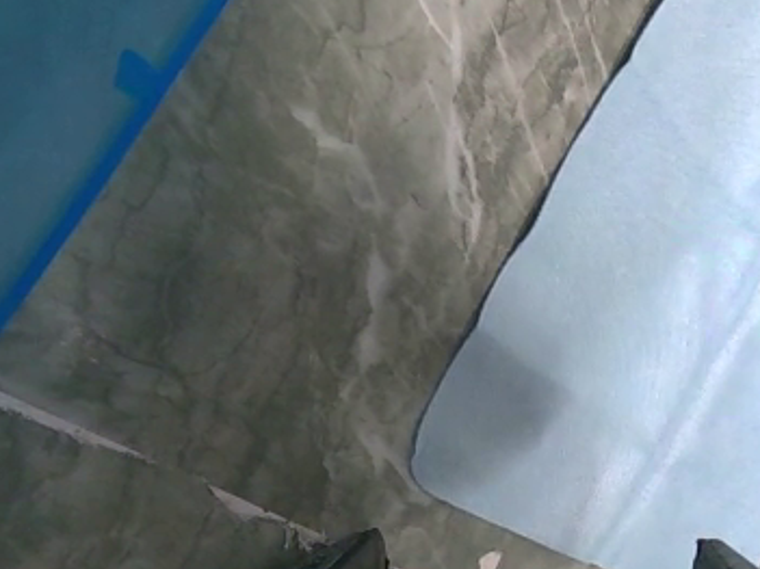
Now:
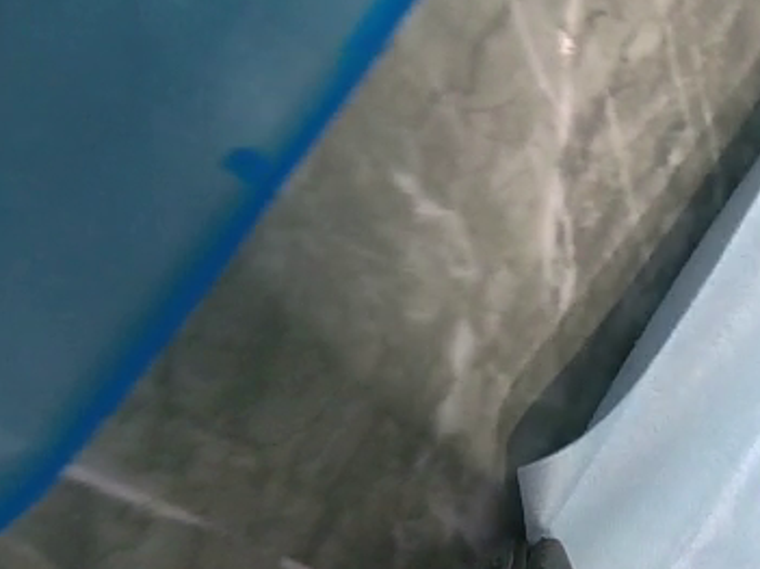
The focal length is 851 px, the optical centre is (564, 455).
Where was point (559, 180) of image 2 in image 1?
[457, 116]
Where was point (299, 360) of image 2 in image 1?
[215, 290]
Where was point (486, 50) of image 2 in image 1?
out of view
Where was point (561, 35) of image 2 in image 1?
out of view
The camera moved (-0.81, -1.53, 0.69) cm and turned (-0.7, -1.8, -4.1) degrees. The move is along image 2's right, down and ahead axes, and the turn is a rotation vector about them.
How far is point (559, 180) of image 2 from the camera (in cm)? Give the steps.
Same point in image 1: (457, 116)
Lens distortion: small
With the camera's turn undone = (457, 116) rotated by (0.7, 1.8, 4.1) degrees = (508, 99)
Shift in y = 99 - 180 = -81 px
Pixels from centre = 99 - 455 = -356 px
Depth = (focal length × move down - pixels from centre × move ahead) / shift = (851 × (-1.53) - (-356) × 0.69) / (-81) = (-1302.03 - (-245.64)) / (-81) = -1056.39 / (-81) = 13.0 cm
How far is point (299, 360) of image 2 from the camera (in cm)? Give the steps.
Same point in image 1: (215, 290)
Lens distortion: small
With the camera's turn undone = (215, 290) rotated by (0.7, 1.8, 4.1) degrees = (258, 258)
Shift in y = 258 - 360 = -102 px
Pixels from centre = 258 - 455 = -197 px
Depth = (focal length × move down - pixels from centre × move ahead) / shift = (851 × (-1.53) - (-197) × 0.69) / (-102) = (-1302.03 - (-135.93)) / (-102) = -1166.1 / (-102) = 11.4 cm
